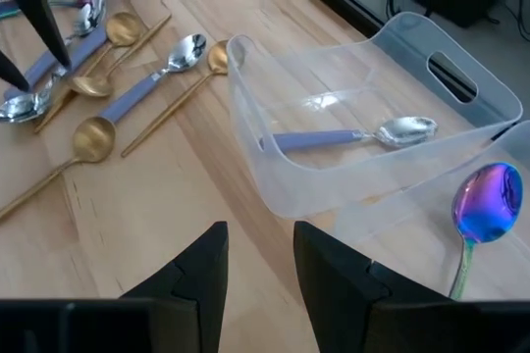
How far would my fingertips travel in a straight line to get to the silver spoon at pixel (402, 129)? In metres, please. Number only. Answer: 0.239
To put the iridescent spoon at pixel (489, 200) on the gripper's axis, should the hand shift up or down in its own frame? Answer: down
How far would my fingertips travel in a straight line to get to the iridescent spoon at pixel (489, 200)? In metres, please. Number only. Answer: 0.213
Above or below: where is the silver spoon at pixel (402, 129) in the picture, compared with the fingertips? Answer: above
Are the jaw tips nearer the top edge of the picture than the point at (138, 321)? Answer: yes
